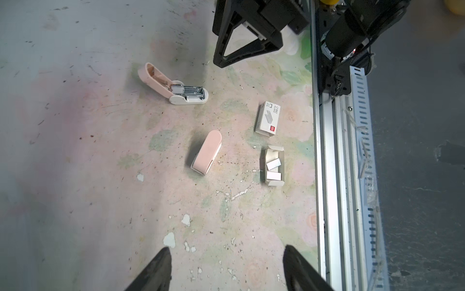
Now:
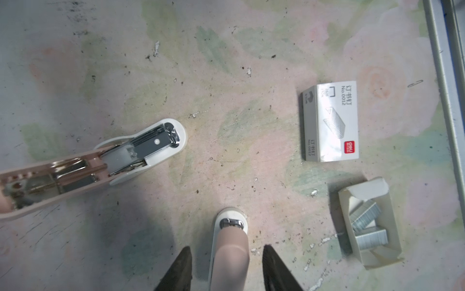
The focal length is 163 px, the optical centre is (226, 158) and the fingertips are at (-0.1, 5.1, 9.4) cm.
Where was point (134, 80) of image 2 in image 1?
[193, 69]
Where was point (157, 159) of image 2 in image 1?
[191, 101]
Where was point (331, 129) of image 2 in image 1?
[267, 118]
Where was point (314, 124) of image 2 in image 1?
[261, 115]
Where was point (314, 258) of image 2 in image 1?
[246, 178]
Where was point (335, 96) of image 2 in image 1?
[271, 107]
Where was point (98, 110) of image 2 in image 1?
[173, 72]
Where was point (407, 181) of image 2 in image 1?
[295, 158]
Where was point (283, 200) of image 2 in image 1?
[240, 144]
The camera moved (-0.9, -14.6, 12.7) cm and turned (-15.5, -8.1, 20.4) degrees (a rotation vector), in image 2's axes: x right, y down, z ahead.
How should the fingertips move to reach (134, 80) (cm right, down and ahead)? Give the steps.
Same point in image 1: (193, 69)
Lens distortion: small, but non-square pixels can throw off triangulation
Depth ≈ 13.6 cm
Right of the camera ≈ -7.6 cm
Down from the camera ≈ -6.1 cm
From the fingertips = (right, down, depth) − fingertips = (-7.6, -6.1, 13.6) − (-0.1, 5.1, 9.4) = (-7.5, -11.2, 4.2) cm
Would closing now pinch that exact spot? no
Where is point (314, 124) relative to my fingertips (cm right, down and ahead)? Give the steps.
Same point in image 1: (261, 115)
Lens distortion: small
Corrected for the turn = (261, 115) rotated by (15.5, 8.1, -20.4) degrees = (263, 45)
Parallax in y = 45 − 124 = -79 px
Pixels from centre = 45 − 158 = -113 px
Depth = (focal length × move down − pixels from centre × move ahead) / parallax = (163 × (-14.6) − (-113) × 12.7) / (-79) = (-2379.8 − (-1435.1)) / (-79) = -944.7 / (-79) = 12.0 cm
Right of the camera ≈ 6.6 cm
Down from the camera ≈ -2.3 cm
From the fingertips = (right, down, depth) − fingertips = (6.6, -2.3, 12.0) − (-0.1, 5.1, 9.4) = (6.7, -7.4, 2.6) cm
Would closing now pinch that exact spot? no
